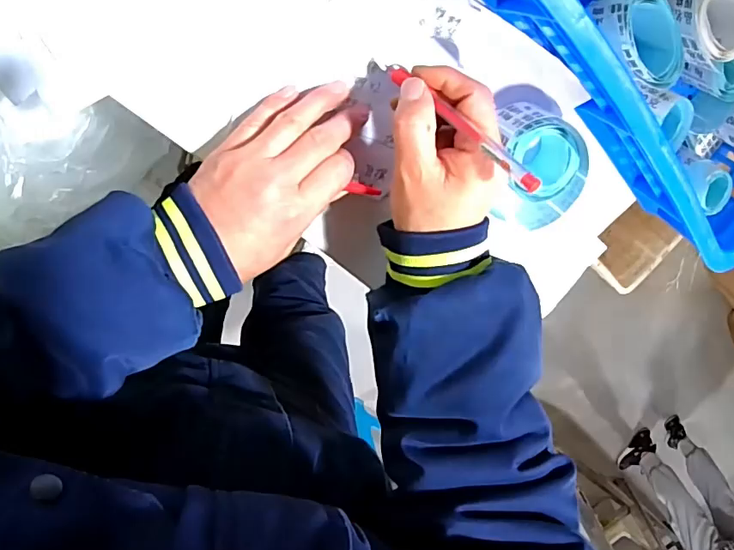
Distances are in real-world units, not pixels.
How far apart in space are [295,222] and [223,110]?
9.4 cm

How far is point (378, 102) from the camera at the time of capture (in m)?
0.33

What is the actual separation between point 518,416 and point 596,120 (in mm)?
222

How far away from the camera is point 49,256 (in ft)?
0.79

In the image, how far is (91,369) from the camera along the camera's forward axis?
25.5cm

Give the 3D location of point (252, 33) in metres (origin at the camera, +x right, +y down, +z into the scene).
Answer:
(-0.068, -0.150, 0.295)

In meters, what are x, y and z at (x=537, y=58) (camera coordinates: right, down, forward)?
(0.116, -0.151, 0.328)

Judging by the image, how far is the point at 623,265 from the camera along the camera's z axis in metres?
0.93

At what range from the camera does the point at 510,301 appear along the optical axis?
0.30m

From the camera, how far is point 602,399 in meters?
1.80

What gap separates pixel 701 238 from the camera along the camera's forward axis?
32.0 centimetres

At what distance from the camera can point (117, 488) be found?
0.603 feet

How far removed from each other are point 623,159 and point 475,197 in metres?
0.18

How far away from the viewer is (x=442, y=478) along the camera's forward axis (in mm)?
310

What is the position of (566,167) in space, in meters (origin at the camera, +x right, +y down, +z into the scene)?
(0.138, -0.078, 0.344)

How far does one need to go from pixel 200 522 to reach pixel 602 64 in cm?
29.2
